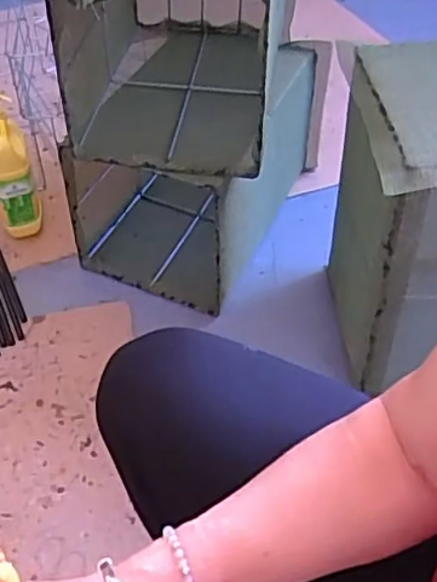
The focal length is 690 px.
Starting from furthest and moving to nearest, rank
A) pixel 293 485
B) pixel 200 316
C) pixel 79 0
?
pixel 200 316
pixel 79 0
pixel 293 485

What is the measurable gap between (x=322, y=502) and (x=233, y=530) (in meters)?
0.06

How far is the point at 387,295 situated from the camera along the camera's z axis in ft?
2.85

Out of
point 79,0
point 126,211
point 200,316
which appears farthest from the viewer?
point 126,211

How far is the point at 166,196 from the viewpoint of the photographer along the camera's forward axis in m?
1.30

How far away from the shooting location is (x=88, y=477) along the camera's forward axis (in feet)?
3.05

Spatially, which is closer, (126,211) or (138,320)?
(138,320)

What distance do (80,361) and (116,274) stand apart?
183 millimetres

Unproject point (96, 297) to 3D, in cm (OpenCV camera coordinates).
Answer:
(-20.6, 0.8, 114.0)

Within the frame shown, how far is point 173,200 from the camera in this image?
1.30 metres

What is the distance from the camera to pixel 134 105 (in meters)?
1.07

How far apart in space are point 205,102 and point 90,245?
0.33 meters

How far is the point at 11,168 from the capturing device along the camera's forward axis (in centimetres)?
110.3

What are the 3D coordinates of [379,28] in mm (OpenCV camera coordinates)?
(440, -728, 1880)

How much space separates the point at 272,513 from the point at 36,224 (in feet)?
2.84

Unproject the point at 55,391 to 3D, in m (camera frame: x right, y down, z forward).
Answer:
(-0.243, 0.145, 1.018)

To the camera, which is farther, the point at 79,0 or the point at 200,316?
the point at 200,316

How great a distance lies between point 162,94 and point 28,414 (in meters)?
0.54

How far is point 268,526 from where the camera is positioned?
17.64 inches

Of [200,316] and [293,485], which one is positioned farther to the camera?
[200,316]

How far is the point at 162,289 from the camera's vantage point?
1.15m

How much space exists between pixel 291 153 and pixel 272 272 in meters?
0.22

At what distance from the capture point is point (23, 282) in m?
1.16
